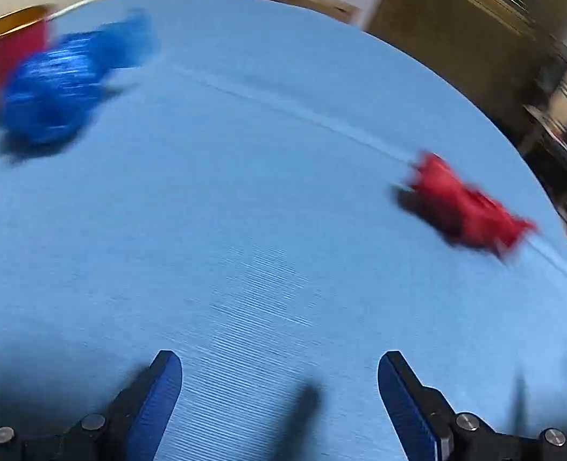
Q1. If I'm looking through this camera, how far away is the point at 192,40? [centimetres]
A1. 32.6 cm

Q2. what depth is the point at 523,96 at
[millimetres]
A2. 1896 mm

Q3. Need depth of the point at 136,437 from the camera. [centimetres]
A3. 6.4 cm

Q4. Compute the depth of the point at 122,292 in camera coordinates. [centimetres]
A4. 14.1 cm

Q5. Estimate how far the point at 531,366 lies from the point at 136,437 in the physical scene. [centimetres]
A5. 25.7 cm

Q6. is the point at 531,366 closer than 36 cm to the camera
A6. yep

